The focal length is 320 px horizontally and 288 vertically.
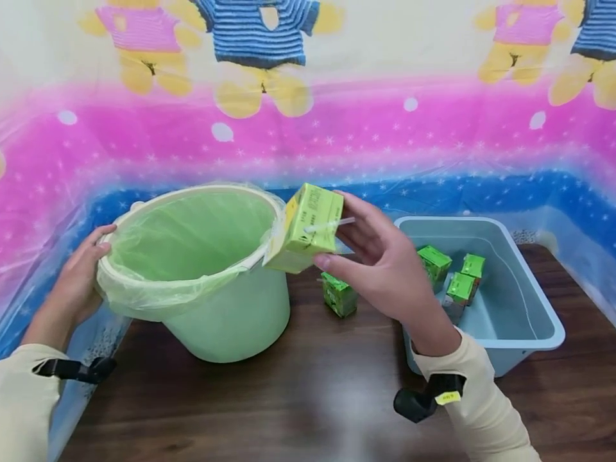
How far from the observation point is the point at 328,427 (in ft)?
1.63

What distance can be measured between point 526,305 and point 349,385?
341 mm

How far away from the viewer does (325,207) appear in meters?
0.29

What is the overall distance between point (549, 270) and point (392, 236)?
71.6 centimetres

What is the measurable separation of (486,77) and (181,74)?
0.54 metres

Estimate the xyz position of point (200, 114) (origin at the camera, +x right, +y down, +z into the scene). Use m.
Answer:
(-0.189, -0.230, 0.603)

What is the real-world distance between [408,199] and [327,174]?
0.679ft

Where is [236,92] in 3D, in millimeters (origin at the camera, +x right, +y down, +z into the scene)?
(-121, -266, 576)

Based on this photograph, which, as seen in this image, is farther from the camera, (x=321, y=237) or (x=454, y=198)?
(x=454, y=198)

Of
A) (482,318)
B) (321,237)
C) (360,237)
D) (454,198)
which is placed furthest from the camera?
(454,198)

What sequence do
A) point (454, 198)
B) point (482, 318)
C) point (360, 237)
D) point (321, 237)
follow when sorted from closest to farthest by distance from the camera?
point (321, 237) → point (360, 237) → point (482, 318) → point (454, 198)

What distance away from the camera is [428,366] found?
1.000 ft

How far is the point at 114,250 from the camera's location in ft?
1.62

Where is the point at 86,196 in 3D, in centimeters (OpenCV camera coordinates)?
(-41.0, -7.1, 65.7)

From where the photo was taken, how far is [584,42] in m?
0.53

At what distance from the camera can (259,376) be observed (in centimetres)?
58.1

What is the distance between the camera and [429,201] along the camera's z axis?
74.3cm

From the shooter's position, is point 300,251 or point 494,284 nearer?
point 300,251

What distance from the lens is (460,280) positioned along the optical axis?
23.04 inches

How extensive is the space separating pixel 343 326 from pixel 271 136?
1.463 ft

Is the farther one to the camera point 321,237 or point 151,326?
point 151,326

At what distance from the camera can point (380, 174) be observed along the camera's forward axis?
695mm

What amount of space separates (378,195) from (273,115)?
296 mm
